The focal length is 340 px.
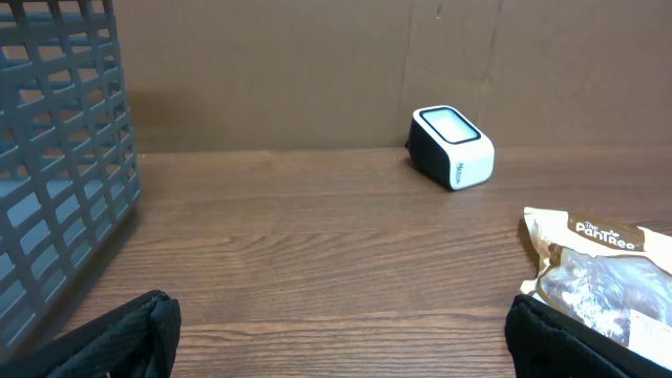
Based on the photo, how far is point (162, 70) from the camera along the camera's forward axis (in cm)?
54.4

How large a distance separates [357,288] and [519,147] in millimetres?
476

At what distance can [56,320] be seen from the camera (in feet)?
0.897

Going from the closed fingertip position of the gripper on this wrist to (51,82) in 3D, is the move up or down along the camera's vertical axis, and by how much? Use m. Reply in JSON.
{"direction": "up", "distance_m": 0.114}

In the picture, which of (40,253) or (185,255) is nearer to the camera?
(40,253)

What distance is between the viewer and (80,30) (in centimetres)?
27.7

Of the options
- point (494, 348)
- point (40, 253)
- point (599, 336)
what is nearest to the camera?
point (599, 336)

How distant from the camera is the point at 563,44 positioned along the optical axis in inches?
22.13

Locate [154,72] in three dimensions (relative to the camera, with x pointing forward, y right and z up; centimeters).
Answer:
(54.5, -29.3, 18.8)

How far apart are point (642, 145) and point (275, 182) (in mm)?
700

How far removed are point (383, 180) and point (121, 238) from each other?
0.351 meters

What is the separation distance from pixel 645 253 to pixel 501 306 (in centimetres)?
16.0

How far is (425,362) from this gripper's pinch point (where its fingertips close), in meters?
0.208

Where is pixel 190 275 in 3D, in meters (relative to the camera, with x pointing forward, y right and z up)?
(0.341, -0.147, -0.086)

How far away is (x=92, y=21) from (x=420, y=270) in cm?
38.2

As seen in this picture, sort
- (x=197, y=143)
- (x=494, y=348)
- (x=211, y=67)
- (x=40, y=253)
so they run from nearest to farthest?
(x=40, y=253) → (x=494, y=348) → (x=211, y=67) → (x=197, y=143)

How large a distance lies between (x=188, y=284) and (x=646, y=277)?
0.423 meters

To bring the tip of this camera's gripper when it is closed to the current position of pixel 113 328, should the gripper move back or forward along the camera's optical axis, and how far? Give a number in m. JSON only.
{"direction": "back", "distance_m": 0.024}

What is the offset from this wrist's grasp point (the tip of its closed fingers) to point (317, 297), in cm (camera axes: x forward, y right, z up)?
(22.4, -1.7, -6.7)

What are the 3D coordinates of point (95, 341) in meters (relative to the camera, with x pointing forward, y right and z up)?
(0.066, -0.047, -0.030)

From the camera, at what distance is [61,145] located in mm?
254

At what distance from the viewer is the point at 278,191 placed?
1.599 feet

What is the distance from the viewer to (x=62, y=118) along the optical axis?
0.255m

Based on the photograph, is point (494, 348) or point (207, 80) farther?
point (207, 80)

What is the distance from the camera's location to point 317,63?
1.819ft

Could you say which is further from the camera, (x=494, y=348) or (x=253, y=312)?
(x=253, y=312)

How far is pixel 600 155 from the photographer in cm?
61.1
